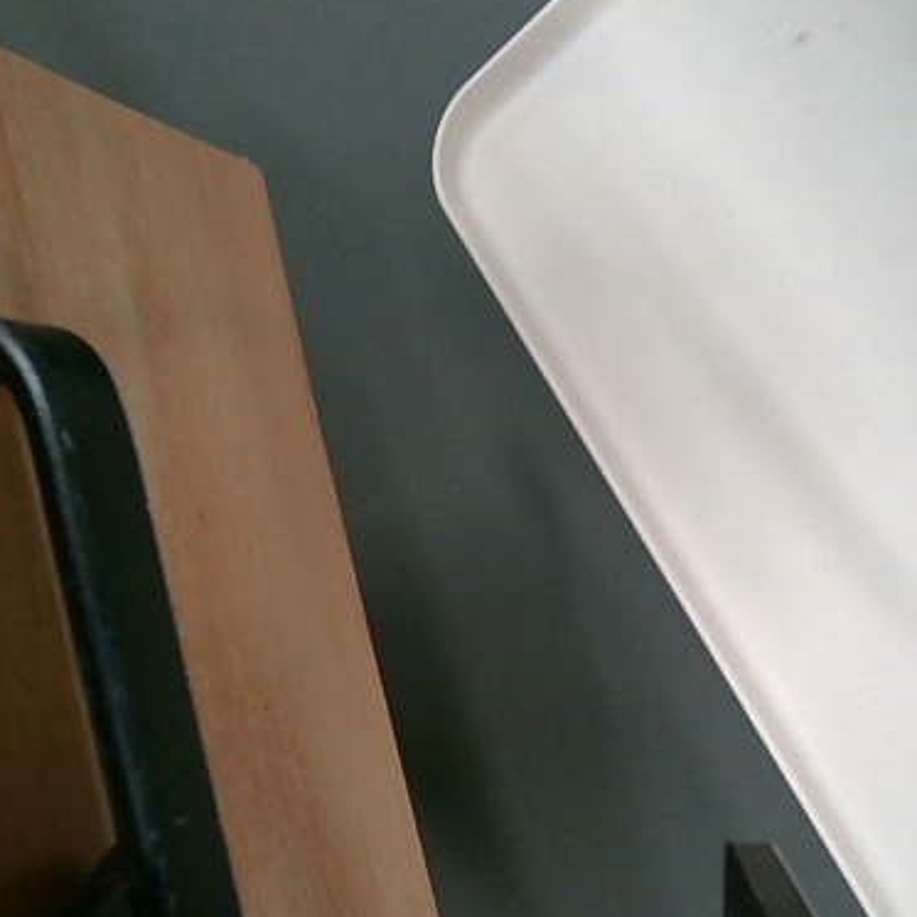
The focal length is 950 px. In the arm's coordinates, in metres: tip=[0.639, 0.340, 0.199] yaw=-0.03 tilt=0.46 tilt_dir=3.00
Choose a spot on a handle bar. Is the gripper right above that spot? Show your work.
Handle bar: at (104, 583)
Spot straight below the gripper: (436, 860)
Offset right in the image: about -0.019 m
Offset up in the image: about 0.050 m
Image right, in the arm's axes = (cos(yaw), sin(yaw)) = (cos(-0.03), sin(-0.03)) = (1.000, -0.030)
Image up, in the arm's axes = (-sin(yaw), cos(yaw)) = (0.030, 1.000)
Move = offset right * image right + offset up * image up = -0.019 * (1.000, -0.030) + 0.050 * (0.030, 1.000) = (-0.017, 0.051) m
Goal = tip + move = (0.639, 0.340) + (-0.017, 0.051) = (0.622, 0.391) m
Distance to move = sqrt((-0.017)^2 + 0.051^2) = 0.054 m
Lined up (within 0.02 m)? 0.054 >= 0.02, so no
